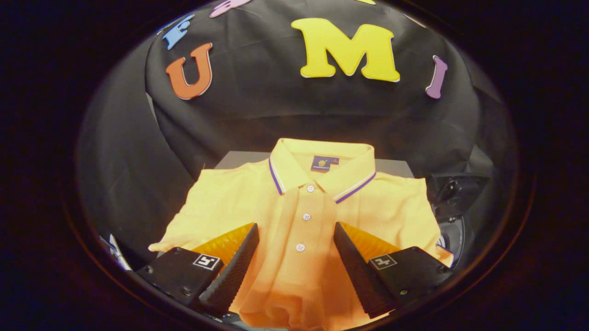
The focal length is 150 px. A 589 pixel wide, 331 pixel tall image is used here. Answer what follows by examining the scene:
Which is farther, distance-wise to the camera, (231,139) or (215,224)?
(231,139)

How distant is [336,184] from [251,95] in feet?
1.71

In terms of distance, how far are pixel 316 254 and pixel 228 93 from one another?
648 mm

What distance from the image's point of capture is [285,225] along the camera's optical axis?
142 millimetres

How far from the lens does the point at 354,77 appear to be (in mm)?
401

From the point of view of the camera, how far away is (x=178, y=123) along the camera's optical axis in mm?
581

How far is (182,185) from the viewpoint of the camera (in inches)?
26.89

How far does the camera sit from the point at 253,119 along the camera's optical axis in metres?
0.57

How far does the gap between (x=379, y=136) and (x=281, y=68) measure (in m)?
0.52

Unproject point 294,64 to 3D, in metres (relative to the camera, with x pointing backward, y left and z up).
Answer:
(-0.388, 0.014, 0.405)

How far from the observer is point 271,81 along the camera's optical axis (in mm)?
443

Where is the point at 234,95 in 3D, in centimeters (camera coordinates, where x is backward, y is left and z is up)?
(-48.9, 25.9, 33.3)

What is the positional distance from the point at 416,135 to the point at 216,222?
82.1cm

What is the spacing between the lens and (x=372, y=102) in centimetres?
46.6

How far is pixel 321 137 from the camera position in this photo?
2.020 feet

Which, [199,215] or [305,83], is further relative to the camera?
[305,83]

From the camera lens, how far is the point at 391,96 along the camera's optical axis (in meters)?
0.43

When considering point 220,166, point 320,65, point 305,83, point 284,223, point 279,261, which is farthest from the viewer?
point 305,83

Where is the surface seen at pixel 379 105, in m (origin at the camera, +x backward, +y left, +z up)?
(-0.468, -0.318, 0.278)

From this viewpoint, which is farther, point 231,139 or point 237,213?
point 231,139

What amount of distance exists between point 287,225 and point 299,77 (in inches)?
20.28

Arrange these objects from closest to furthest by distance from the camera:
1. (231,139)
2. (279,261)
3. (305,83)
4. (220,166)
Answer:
(279,261) → (220,166) → (305,83) → (231,139)

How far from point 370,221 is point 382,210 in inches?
0.94
